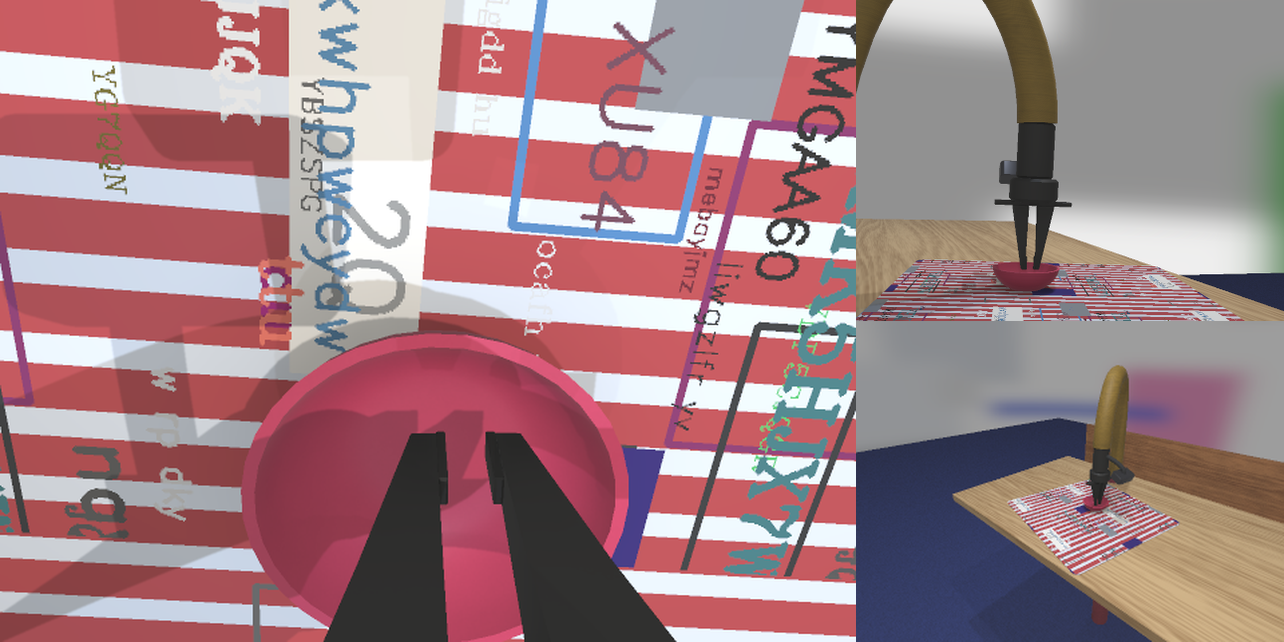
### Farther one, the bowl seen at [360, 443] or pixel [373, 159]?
The bowl seen at [360, 443]

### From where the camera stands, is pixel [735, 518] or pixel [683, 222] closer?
Pixel [683, 222]

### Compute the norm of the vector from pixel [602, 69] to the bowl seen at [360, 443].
0.106 metres

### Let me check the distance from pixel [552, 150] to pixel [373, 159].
0.040 metres

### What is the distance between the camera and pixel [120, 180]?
0.133 metres

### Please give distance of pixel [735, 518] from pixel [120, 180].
0.185 metres

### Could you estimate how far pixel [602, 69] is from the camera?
0.126 metres

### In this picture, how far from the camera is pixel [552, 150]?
0.132 metres

